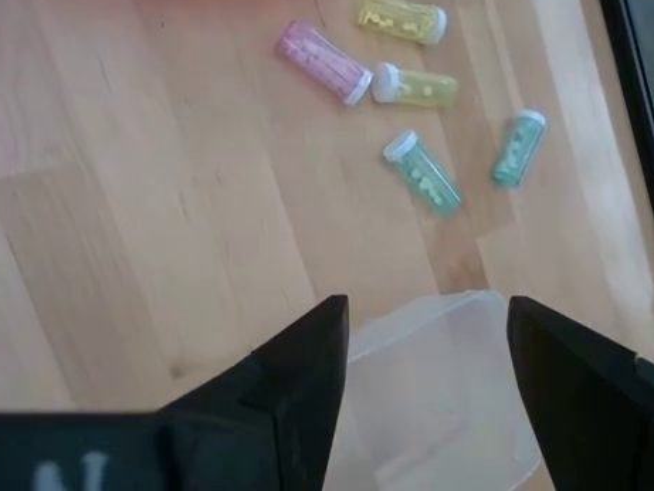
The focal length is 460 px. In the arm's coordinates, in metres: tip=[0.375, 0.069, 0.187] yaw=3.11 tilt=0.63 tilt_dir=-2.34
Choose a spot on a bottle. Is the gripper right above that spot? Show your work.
Bottle: at (419, 169)
Where the gripper would land: (269, 291)
Gap right in the image: about 0.099 m
Gap up in the image: about 0.085 m
Image right, in the arm's axes = (cos(yaw), sin(yaw)) = (cos(3.11), sin(3.11)) = (-1.000, 0.032)
Image up, in the arm's axes = (-sin(yaw), cos(yaw)) = (-0.032, -1.000)
Move = gap right * image right + gap up * image up = 0.099 * (-1.000, 0.032) + 0.085 * (-0.032, -1.000) = (-0.102, -0.082) m
Goal = tip + move = (0.375, 0.069) + (-0.102, -0.082) = (0.273, -0.013) m
Length of the move = sqrt((-0.102)^2 + (-0.082)^2) = 0.131 m
Lined up (within 0.02 m)? 0.131 >= 0.02, so no
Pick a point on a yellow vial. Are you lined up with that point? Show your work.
Yellow vial: at (413, 21)
Where the gripper would land: (269, 291)
Gap right in the image: about 0.095 m
Gap up in the image: about 0.195 m
Image right, in the arm's axes = (cos(yaw), sin(yaw)) = (cos(3.11), sin(3.11)) = (-1.000, 0.032)
Image up, in the arm's axes = (-sin(yaw), cos(yaw)) = (-0.032, -1.000)
Move = gap right * image right + gap up * image up = 0.095 * (-1.000, 0.032) + 0.195 * (-0.032, -1.000) = (-0.101, -0.192) m
Goal = tip + move = (0.375, 0.069) + (-0.101, -0.192) = (0.274, -0.123) m
Length of the move = sqrt((-0.101)^2 + (-0.192)^2) = 0.217 m
Lined up (within 0.02 m)? 0.217 >= 0.02, so no
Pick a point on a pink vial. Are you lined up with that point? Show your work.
Pink vial: at (302, 44)
Where the gripper would land: (269, 291)
Gap right in the image: about 0.013 m
Gap up in the image: about 0.157 m
Image right, in the arm's axes = (cos(yaw), sin(yaw)) = (cos(3.11), sin(3.11)) = (-1.000, 0.032)
Image up, in the arm's axes = (-sin(yaw), cos(yaw)) = (-0.032, -1.000)
Move = gap right * image right + gap up * image up = 0.013 * (-1.000, 0.032) + 0.157 * (-0.032, -1.000) = (-0.018, -0.157) m
Goal = tip + move = (0.375, 0.069) + (-0.018, -0.157) = (0.357, -0.088) m
Length of the move = sqrt((-0.018)^2 + (-0.157)^2) = 0.158 m
Lined up (within 0.02 m)? 0.158 >= 0.02, so no
